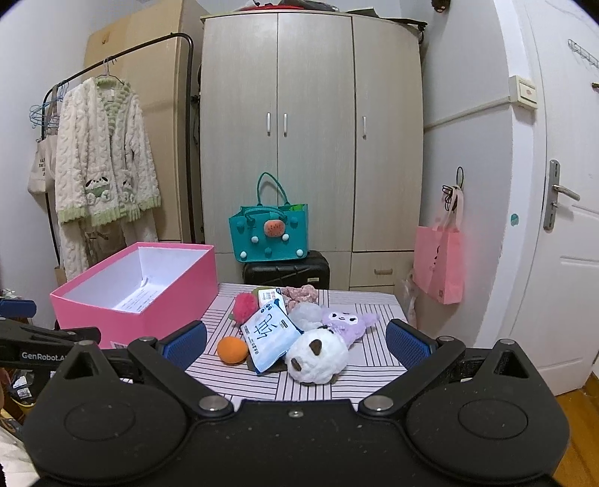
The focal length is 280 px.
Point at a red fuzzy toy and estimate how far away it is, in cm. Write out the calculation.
Pixel: (246, 305)
Edge pixels: (231, 318), (254, 295)
Size in the image = sqrt((254 - 231)**2 + (318 - 295)**2) = 33 px
Actual size ~ 5.6 cm
Depth = focal length * actual size / size in the image = 280 * 5.6 / 33 = 47.5 cm
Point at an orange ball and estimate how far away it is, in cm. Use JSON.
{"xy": [231, 349], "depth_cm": 36.3}
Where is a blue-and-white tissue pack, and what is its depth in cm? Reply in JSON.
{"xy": [269, 333], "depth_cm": 38.2}
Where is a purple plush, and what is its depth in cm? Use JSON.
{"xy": [350, 327], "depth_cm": 41.2}
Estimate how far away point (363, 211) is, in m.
1.230
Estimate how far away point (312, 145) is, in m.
1.124
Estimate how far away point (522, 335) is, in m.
0.710
